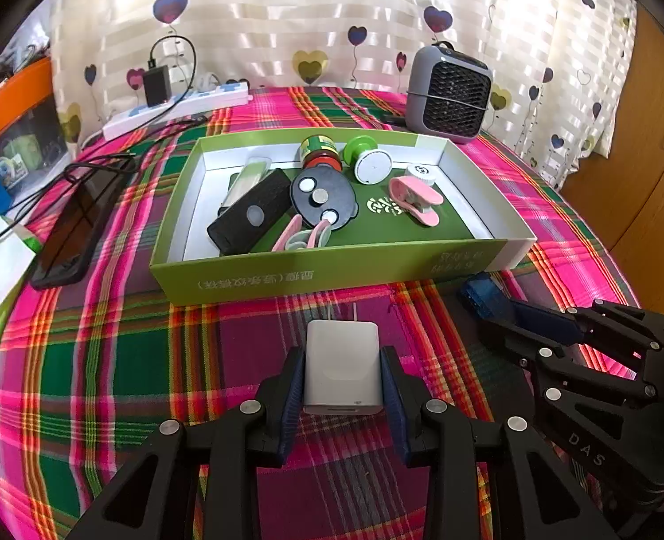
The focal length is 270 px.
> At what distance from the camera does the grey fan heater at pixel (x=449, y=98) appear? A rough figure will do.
Approx. 27 cm
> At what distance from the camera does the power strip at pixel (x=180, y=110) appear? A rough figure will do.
Approx. 32 cm
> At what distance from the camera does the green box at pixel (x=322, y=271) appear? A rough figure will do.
Approx. 13 cm
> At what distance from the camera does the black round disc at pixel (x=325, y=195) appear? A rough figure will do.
Approx. 17 cm
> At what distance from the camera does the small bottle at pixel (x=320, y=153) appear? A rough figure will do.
Approx. 19 cm
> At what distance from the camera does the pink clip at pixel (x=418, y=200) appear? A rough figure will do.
Approx. 19 cm
